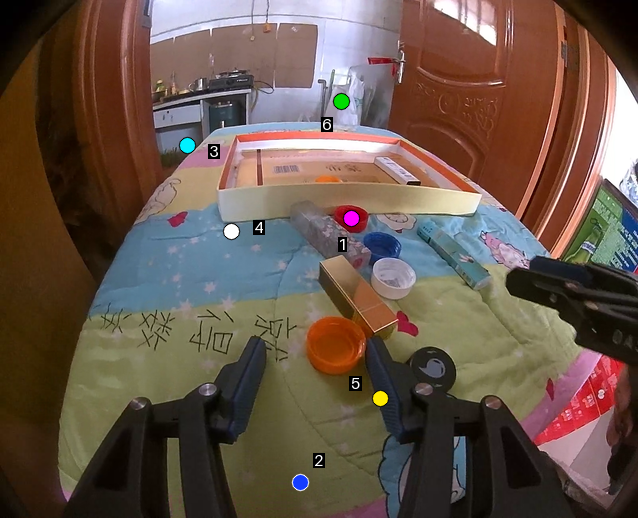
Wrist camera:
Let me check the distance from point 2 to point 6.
Measured in 3D, the distance from point 2 to point 6 is 1692 mm.

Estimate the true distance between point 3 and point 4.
The vector from point 3 to point 4 has a length of 2016 mm.

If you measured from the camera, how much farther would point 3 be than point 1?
Compared with point 1, point 3 is farther from the lens by 1377 mm.

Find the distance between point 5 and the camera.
The z-distance from the camera to point 5 is 90 mm.

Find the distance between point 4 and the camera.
The camera sees point 4 at a depth of 195 mm.

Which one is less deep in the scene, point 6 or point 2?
Of point 6 and point 2, the lower depth value goes to point 2.

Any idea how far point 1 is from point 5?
The direct distance between point 1 and point 5 works out to 166 mm.

